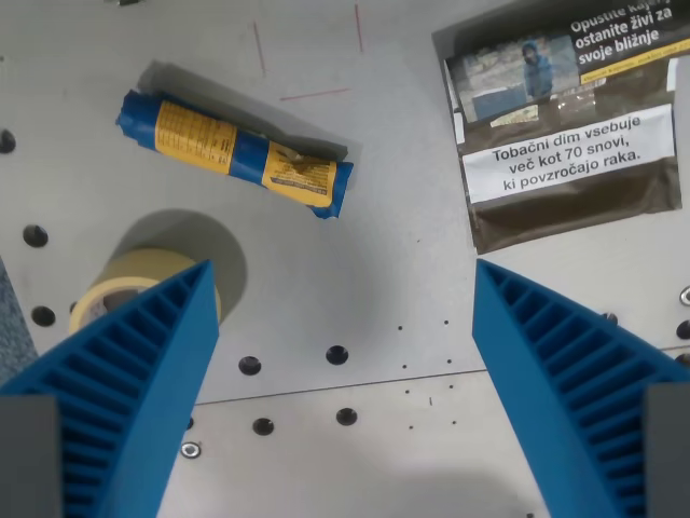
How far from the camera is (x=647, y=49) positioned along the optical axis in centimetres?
39.0

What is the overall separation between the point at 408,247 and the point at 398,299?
4.4 centimetres

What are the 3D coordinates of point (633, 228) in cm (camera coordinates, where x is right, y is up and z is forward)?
(20.5, 2.7, 47.3)

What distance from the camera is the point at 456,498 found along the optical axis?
1.903 ft

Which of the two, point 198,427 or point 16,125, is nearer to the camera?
point 16,125

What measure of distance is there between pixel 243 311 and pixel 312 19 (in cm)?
21.7

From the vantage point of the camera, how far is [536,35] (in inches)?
15.51

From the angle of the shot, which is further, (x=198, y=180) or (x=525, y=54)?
(x=198, y=180)

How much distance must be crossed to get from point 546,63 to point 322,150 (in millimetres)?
153

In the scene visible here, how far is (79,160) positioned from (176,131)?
88 millimetres

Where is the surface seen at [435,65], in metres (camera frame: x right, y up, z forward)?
(0.056, 0.131, 0.427)

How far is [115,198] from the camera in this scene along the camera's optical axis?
461mm

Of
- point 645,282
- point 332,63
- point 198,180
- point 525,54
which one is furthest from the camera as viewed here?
point 645,282

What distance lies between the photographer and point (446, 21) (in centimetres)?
41.5

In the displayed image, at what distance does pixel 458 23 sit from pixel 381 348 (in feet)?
0.803

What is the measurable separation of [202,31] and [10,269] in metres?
0.227

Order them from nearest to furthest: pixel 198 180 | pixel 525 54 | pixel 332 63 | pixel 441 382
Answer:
pixel 525 54 < pixel 332 63 < pixel 198 180 < pixel 441 382

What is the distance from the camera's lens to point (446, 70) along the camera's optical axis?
16.09 inches

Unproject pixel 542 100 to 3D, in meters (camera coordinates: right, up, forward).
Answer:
(0.123, 0.105, 0.416)

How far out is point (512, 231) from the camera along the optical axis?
1.536 feet

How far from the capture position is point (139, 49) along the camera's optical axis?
42.0 cm

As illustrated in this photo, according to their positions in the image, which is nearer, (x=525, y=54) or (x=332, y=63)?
(x=525, y=54)

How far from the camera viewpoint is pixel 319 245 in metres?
0.478
